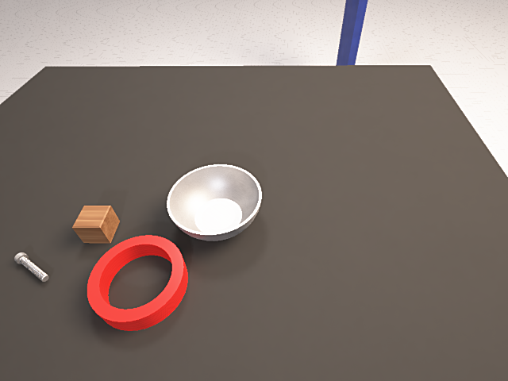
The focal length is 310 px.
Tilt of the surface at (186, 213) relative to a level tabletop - 45°
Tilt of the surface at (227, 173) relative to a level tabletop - 74°
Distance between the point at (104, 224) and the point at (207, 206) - 12.7 centimetres
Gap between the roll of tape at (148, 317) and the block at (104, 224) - 2.8 centimetres
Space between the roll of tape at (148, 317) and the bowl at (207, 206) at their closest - 1.7 centimetres
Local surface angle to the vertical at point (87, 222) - 88°
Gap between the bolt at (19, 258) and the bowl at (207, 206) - 15.1 centimetres
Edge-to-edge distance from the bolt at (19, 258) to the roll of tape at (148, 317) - 6.0 centimetres
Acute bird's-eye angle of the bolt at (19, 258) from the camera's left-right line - 33°
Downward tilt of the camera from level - 47°
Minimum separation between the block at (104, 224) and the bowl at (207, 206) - 7.4 centimetres
